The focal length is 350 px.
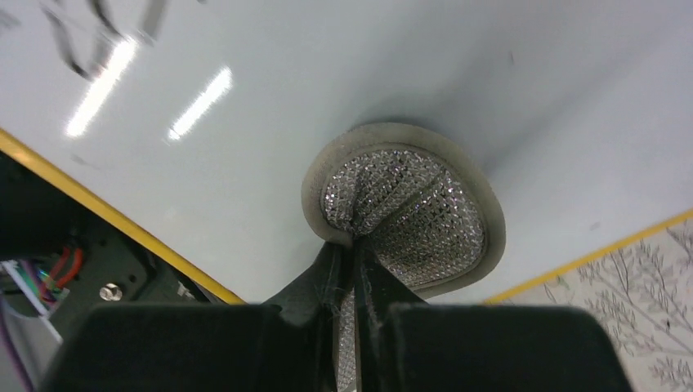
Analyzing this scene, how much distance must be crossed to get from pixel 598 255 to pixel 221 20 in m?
0.225

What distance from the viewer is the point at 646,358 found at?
0.208 m

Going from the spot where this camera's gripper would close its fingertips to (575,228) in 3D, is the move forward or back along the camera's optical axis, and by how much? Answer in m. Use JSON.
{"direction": "forward", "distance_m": 0.027}

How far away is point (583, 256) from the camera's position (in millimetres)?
197

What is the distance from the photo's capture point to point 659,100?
0.427 feet

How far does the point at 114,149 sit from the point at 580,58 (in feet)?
0.508

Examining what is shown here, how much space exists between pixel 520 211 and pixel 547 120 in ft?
0.154

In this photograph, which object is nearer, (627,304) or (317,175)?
(317,175)

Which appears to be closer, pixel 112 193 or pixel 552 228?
pixel 112 193

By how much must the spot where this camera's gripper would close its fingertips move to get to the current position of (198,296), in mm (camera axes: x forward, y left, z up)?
(125, 118, -57)

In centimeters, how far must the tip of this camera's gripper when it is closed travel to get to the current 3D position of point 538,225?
9.4

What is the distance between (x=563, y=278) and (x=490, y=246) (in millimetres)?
125

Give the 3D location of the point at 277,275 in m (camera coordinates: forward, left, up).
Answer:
(0.159, 0.033, -0.034)

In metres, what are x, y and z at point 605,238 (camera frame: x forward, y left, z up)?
(0.188, -0.138, -0.021)

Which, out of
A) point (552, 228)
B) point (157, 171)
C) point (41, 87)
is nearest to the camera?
point (41, 87)

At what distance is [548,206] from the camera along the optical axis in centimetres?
16.0

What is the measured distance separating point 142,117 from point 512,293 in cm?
20.5

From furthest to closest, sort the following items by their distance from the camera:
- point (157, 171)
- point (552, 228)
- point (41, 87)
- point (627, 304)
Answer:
point (627, 304), point (552, 228), point (157, 171), point (41, 87)

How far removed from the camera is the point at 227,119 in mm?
112

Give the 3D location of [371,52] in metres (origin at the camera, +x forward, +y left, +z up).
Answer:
(0.104, -0.006, 0.044)

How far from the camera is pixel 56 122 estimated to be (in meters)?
0.106

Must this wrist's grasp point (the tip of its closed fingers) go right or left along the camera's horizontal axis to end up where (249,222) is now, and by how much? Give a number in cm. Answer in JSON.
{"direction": "left", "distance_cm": 3.9}

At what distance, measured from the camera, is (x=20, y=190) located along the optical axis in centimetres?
25.4

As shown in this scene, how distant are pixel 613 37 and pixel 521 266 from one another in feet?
0.388

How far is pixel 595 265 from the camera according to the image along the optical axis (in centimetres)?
21.4

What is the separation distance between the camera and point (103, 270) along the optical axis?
0.287 m

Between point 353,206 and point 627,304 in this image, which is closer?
point 353,206
